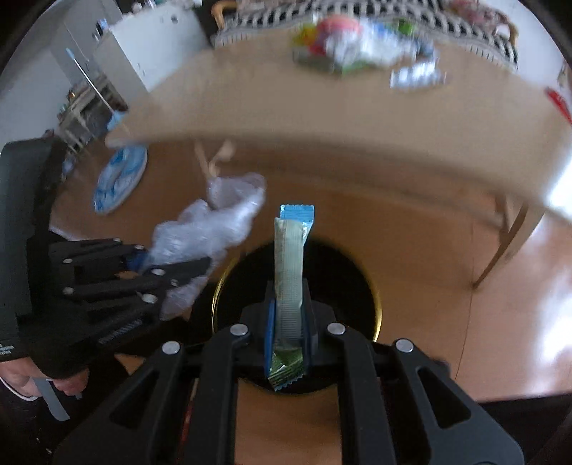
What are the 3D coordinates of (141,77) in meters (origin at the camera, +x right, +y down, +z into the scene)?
(-0.905, -0.979, 0.865)

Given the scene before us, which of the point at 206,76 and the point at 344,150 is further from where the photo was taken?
the point at 206,76

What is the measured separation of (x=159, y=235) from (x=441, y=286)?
2.011 feet

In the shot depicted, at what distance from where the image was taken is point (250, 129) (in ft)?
0.613

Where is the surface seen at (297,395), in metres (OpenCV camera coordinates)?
(0.013, 0.213, 0.234)

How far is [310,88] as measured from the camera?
0.659ft

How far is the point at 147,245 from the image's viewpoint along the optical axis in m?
0.760

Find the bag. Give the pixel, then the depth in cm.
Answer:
(204, 229), 15.2 cm

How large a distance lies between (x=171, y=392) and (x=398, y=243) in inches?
23.91

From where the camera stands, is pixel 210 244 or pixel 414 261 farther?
pixel 414 261

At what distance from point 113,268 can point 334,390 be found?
53.3cm

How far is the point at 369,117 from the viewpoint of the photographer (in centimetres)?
16.1

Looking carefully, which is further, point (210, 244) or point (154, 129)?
point (154, 129)

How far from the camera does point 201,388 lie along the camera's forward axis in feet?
0.155

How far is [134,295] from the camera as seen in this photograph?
89mm

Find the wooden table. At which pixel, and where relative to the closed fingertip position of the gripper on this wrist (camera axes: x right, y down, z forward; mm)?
(322,118), offset (30, -137, 42)

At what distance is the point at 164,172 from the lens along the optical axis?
3.103 feet

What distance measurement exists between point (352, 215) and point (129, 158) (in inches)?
49.01

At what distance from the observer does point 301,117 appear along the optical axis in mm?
177
